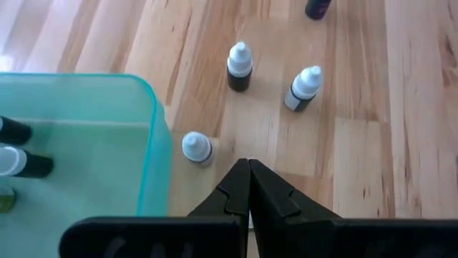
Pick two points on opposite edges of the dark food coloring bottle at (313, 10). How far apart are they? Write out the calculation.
Physical span ≈ 1.8 cm
Edges: (305, 10), (326, 10)
Span in the image = 326 - 305 = 21 px
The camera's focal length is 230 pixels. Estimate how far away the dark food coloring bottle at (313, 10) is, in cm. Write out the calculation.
Depth = focal length · physical span / span in the image = 230 · 1.8 / 21 = 19.7 cm
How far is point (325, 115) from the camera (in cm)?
18.4
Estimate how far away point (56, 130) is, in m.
0.184
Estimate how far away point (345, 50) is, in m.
0.200
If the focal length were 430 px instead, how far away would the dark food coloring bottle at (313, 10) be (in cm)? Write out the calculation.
Depth = focal length · physical span / span in the image = 430 · 1.8 / 21 = 36.9 cm
